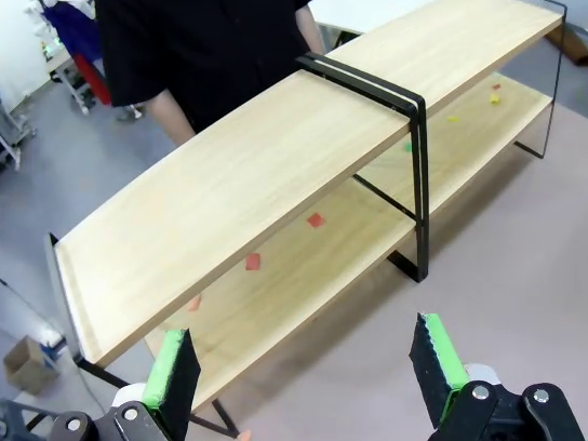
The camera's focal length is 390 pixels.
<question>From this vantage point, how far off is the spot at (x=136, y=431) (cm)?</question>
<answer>approx. 8.1 centimetres</answer>
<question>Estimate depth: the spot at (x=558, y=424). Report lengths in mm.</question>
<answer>approx. 71 millimetres</answer>
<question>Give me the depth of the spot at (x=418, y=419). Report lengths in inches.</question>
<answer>approx. 19.6 inches</answer>
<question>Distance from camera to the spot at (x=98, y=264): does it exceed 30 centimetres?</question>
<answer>yep</answer>
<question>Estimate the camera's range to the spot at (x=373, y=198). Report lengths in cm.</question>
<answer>approx. 57.0 centimetres</answer>
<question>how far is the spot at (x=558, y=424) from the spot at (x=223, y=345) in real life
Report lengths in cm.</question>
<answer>approx. 45.4 centimetres</answer>
